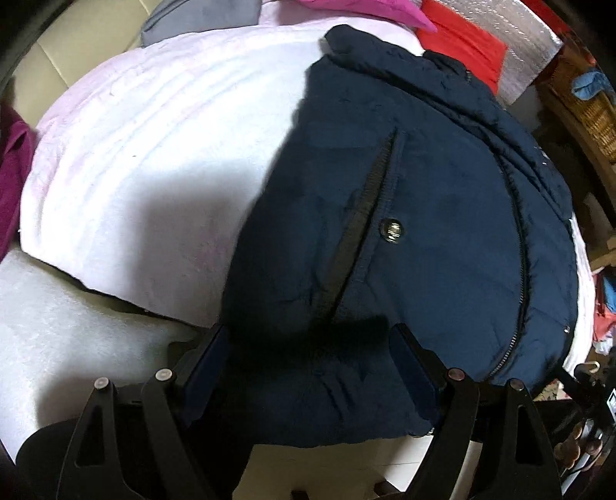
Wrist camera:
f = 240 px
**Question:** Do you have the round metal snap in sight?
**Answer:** yes

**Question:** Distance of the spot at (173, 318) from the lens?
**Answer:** 121 millimeters

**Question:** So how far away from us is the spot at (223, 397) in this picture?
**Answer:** 113 millimeters

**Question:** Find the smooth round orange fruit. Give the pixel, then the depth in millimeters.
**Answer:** smooth round orange fruit not visible

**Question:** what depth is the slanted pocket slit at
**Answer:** 123 millimeters

